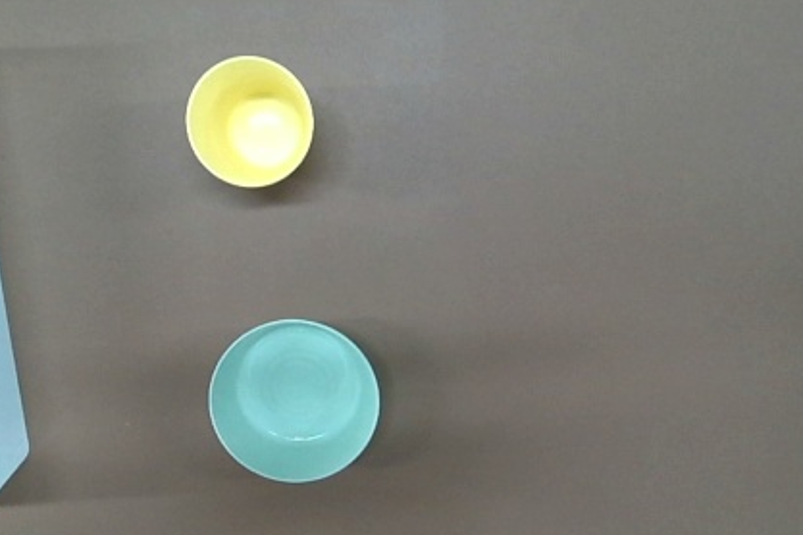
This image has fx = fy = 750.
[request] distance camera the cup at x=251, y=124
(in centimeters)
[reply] It's 52.6 cm away.
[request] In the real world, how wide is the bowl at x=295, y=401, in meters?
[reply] Maybe 0.128 m.
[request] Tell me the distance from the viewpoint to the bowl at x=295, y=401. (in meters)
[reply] Estimated at 0.576 m.
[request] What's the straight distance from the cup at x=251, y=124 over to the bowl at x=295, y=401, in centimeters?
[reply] Straight line: 20.7 cm.
